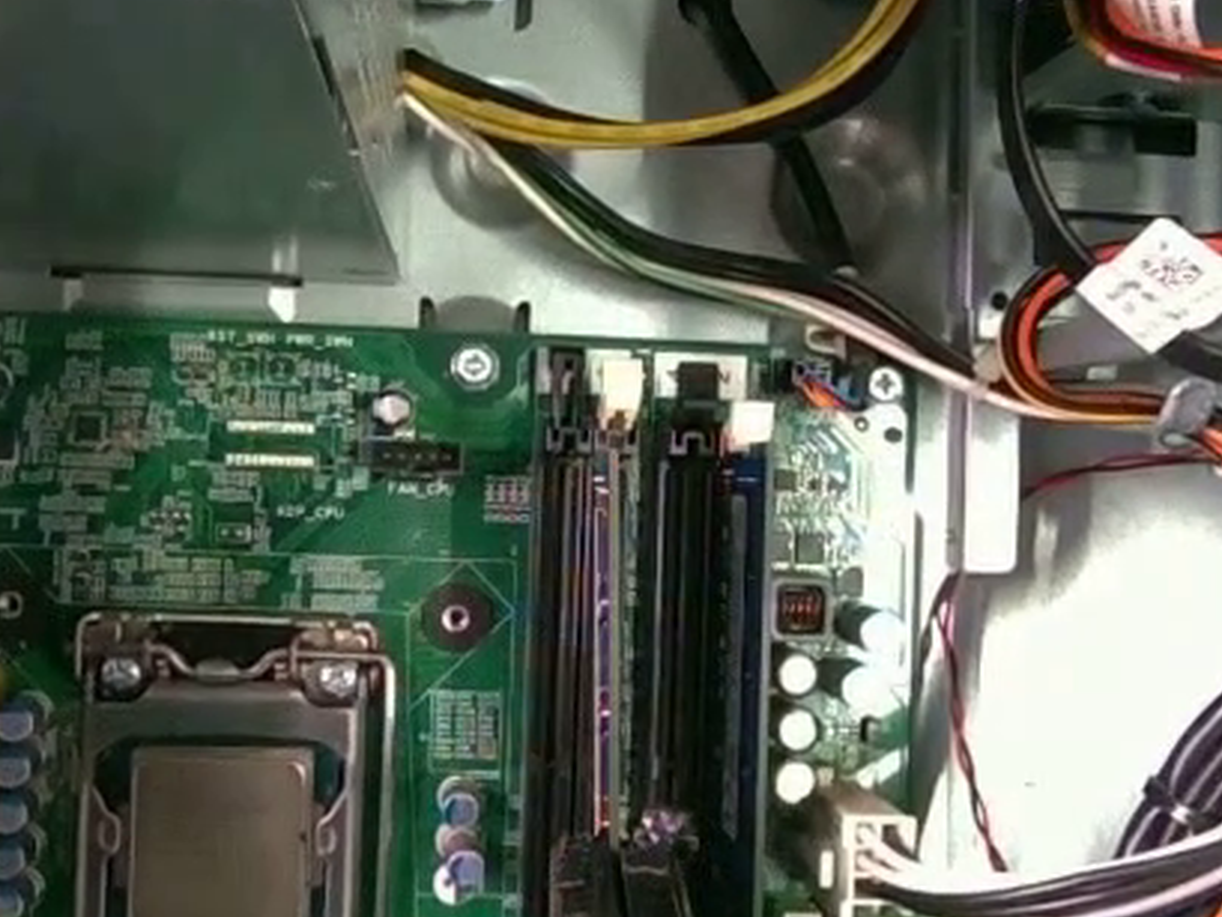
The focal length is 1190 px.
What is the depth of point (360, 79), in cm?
12.4
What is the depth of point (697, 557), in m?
0.20
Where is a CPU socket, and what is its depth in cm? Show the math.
Location: (219, 840)
Opposite edges: (81, 840), (359, 848)
Span in the image = √((359 - 81)² + (848 - 840)²) = 278 px
Actual span ≈ 4.6 cm
Depth = focal length × actual span / span in the image = 1190 × 4.6 / 278 = 19.7 cm
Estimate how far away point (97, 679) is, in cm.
19.8
